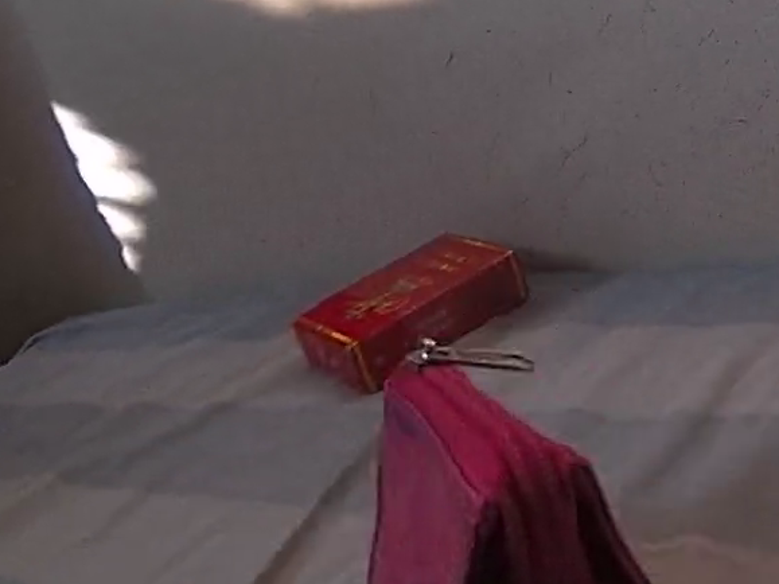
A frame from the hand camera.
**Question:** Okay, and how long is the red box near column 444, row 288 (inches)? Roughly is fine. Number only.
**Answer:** 4

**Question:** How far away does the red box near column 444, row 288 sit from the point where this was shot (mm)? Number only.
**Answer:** 413

